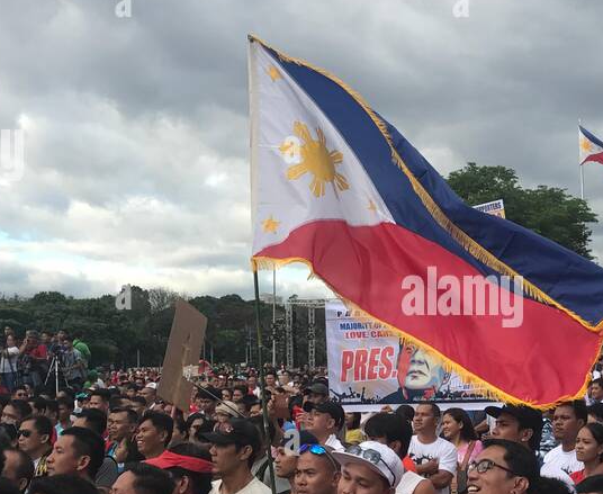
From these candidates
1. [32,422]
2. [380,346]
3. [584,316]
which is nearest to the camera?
[584,316]

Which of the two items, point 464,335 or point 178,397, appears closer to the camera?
point 464,335

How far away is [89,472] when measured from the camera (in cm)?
727

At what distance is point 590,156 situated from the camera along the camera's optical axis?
55.8ft

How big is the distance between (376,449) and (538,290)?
7.30 feet

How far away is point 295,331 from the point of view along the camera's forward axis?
67.8 metres

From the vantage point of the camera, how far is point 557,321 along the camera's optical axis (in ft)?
21.6

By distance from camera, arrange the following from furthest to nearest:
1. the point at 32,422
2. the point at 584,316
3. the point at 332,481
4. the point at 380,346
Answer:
the point at 380,346
the point at 32,422
the point at 584,316
the point at 332,481

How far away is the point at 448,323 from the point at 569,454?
2141 millimetres

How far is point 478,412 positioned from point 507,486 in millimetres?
7599

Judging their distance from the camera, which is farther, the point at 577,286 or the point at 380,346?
the point at 380,346

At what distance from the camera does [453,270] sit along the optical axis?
22.3ft

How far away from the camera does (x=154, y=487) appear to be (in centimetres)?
494

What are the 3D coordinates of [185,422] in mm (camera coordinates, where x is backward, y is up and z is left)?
(-9769, -1706, 1116)

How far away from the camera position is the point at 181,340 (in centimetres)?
977

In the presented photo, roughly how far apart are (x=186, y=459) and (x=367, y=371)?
699 centimetres

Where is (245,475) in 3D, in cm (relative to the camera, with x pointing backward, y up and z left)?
(-599, -138, 34)

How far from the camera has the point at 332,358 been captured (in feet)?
41.1

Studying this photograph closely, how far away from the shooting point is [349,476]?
15.7ft

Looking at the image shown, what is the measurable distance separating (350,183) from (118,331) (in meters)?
75.6

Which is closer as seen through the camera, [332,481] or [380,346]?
[332,481]

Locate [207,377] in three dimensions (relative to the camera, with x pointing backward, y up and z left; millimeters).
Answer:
(-24611, -3199, 2257)

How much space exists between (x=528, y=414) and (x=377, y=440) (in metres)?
1.13
